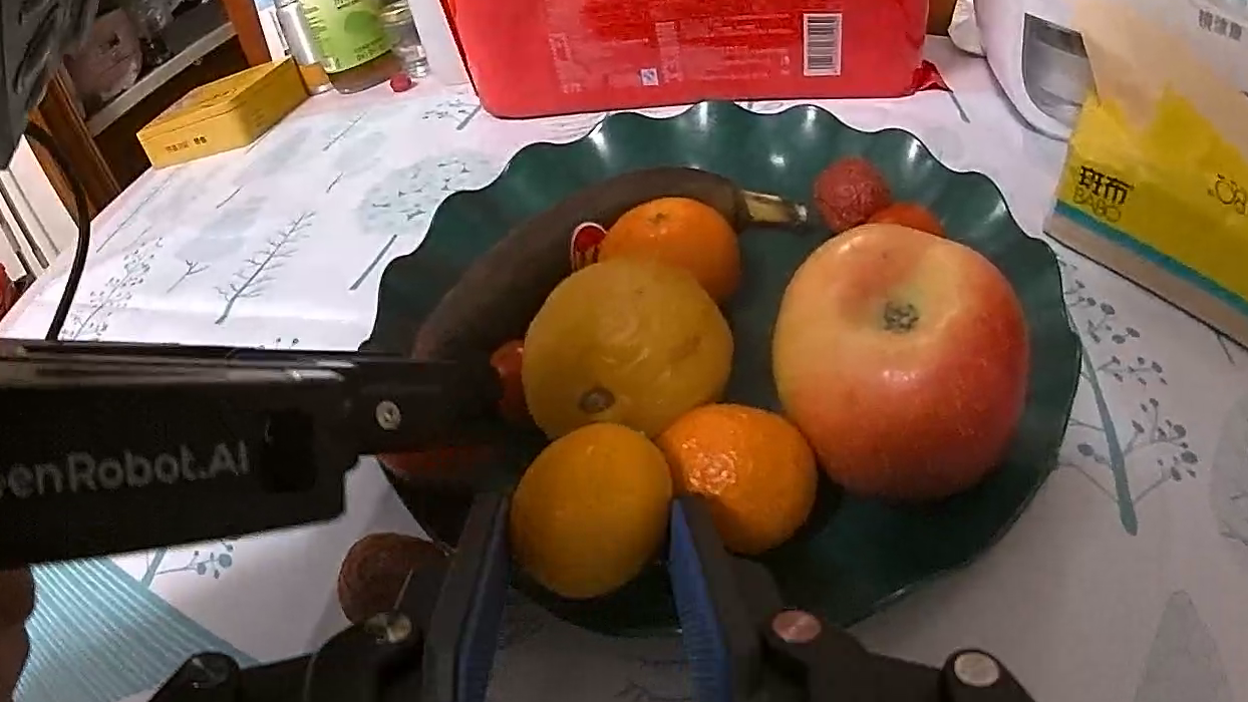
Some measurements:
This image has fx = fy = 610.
<question>If we keep only the pixel columns to the right of the smooth yellow-orange citrus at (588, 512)'s center, is the apple's center kept?</question>
<answer>Yes.</answer>
<question>From the middle of the image, which direction, right or left, should a sideways sweep go so that it meets the apple on its way to the border?</question>
<answer>Right.</answer>
